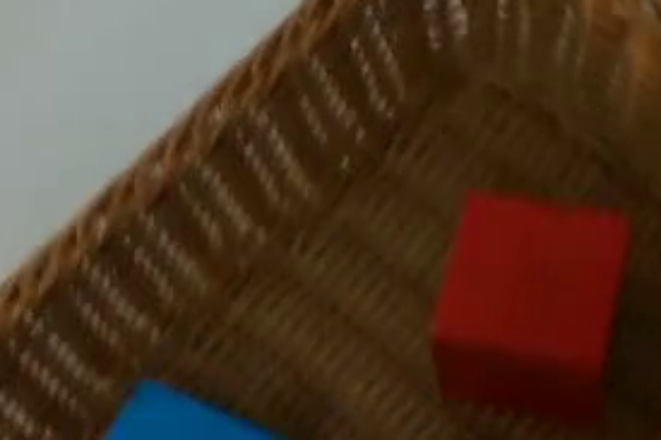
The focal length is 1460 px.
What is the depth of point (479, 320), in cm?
41.1
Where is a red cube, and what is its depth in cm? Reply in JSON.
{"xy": [537, 268], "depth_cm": 41.5}
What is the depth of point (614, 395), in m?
0.448
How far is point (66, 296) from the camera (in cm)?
44.0
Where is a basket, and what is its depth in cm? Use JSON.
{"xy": [255, 268], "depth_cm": 48.2}
